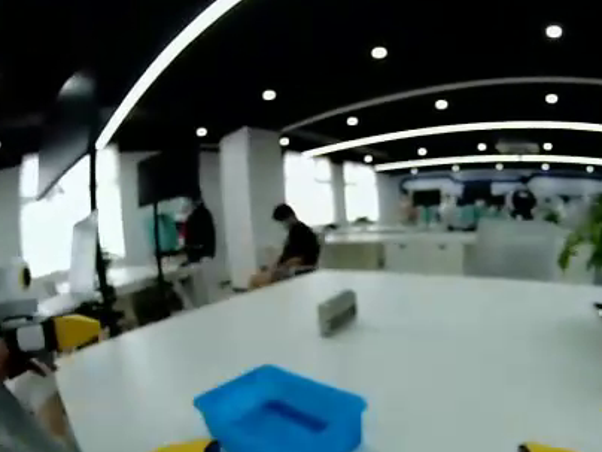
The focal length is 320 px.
further back: the container @ [282, 425] or pixel [158, 228] = pixel [158, 228]
pixel [154, 436] camera distance (mm) = 309
estimated depth of pixel [297, 412] (mm) = 339
the container @ [282, 425] ↔ pixel [556, 427] distance (mm) = 326
additional distance pixel [477, 269] beyond pixel [556, 427] (mm) = 1276
further back: pixel [443, 375] or pixel [410, 337] = pixel [410, 337]
